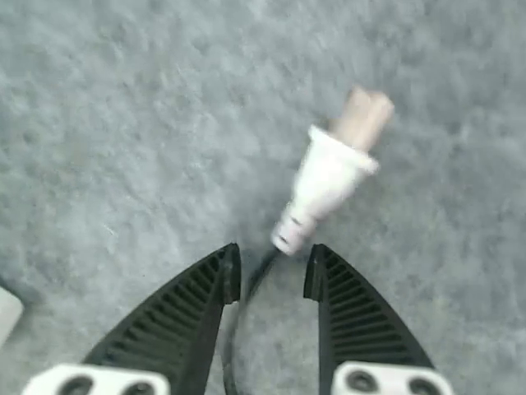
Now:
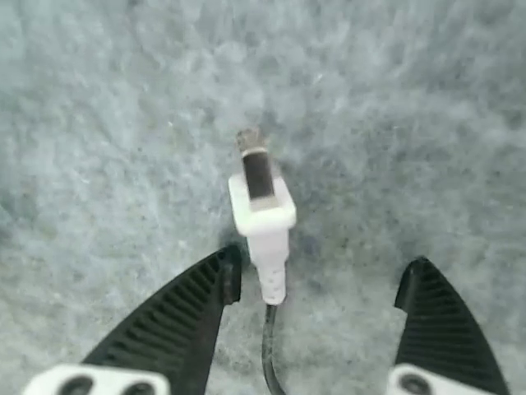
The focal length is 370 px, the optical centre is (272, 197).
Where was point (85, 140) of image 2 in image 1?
[112, 197]
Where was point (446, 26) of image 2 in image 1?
[382, 68]
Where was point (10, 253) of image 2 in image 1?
[40, 319]
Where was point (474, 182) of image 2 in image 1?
[438, 183]
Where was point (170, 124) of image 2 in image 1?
[183, 173]
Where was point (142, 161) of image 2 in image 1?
[162, 208]
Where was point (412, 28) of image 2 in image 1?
[357, 73]
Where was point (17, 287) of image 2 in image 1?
[45, 356]
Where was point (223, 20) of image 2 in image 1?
[218, 87]
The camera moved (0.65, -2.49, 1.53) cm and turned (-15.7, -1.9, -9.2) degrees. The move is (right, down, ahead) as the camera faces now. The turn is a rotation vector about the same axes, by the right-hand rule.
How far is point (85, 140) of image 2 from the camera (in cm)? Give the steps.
Same point in image 1: (112, 197)
Lens distortion: small
Corrected for the turn = (112, 197) rotated by (15.7, 1.9, 9.2) degrees = (130, 68)
Parallax in y = 68 - 140 = -72 px
Pixels from centre = 68 - 197 = -129 px
Depth = (focal length × move down - pixels from centre × move ahead) / parallax = (370 × (-2.49) - (-129) × 1.53) / (-72) = (-921.3 - (-197.37)) / (-72) = -723.93 / (-72) = 10.1 cm
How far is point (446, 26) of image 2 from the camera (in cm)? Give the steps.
Same point in image 1: (382, 68)
Lens distortion: small
Corrected for the turn = (382, 68) rotated by (15.7, 1.9, 9.2) degrees = (444, -38)
Parallax in y = -38 - 26 = -64 px
Pixels from centre = -38 - 197 = -235 px
Depth = (focal length × move down - pixels from centre × move ahead) / parallax = (370 × (-2.49) - (-235) × 1.53) / (-64) = (-921.3 - (-359.55)) / (-64) = -561.75 / (-64) = 8.8 cm
